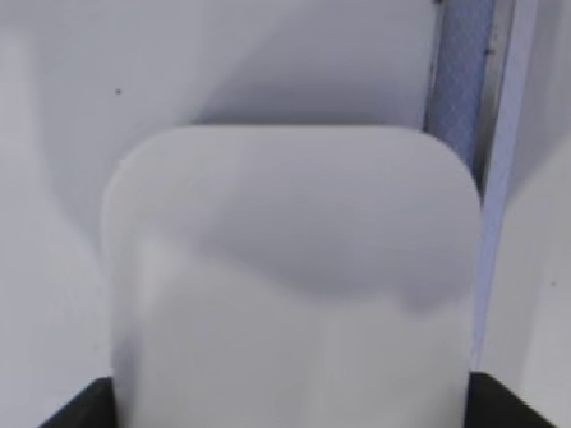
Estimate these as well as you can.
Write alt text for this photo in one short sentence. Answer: A blurry close-up of something whitish in front of a pale surface with a bluish strip.
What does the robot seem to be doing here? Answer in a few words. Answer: Grasping or holding an object
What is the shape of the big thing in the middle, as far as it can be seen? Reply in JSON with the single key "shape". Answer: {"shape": "rectangle with rounded corners"}
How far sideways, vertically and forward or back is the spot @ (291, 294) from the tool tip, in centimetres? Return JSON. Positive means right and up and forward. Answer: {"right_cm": 0.1, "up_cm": 3.0, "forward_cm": -0.8}
